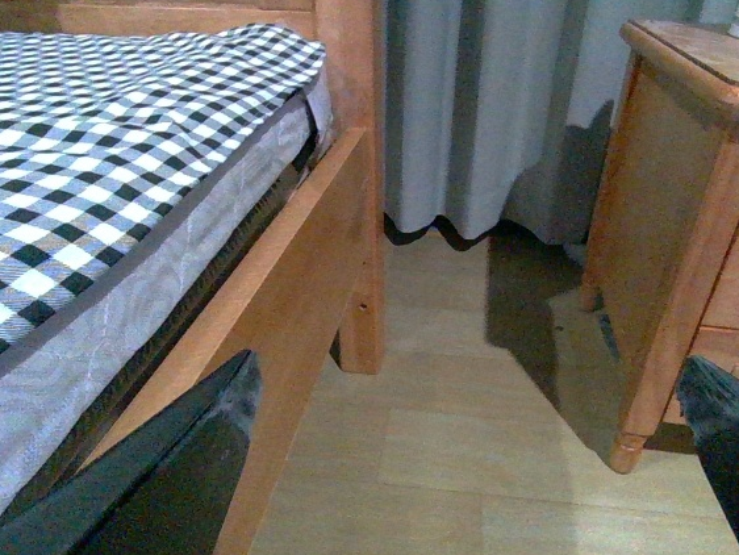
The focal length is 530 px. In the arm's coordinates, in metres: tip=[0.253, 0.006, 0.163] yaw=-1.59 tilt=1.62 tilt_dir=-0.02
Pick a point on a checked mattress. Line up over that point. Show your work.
Checked mattress: pixel (117, 138)
Where the gripper would land: below the picture
Gap right in the picture ≈ -0.171 m
Gap up in the picture ≈ 0.198 m
Picture right, in the arm's axes = (cos(yaw), sin(yaw)) = (cos(-1.59), sin(-1.59)) = (-0.019, -1.000)
Picture up, in the arm's axes = (-sin(yaw), cos(yaw)) = (1.000, -0.019)
Move = gap right × picture right + gap up × picture up = -0.171 × (-0.019, -1.000) + 0.198 × (1.000, -0.019) = (0.201, 0.167) m
Target = tip + move = (0.253, 0.006) + (0.201, 0.167) = (0.454, 0.173) m
Distance to move = √(0.201² + 0.167²) = 0.261 m
Already lined up (within 0.02 m)? 0.261 ≥ 0.02, so no
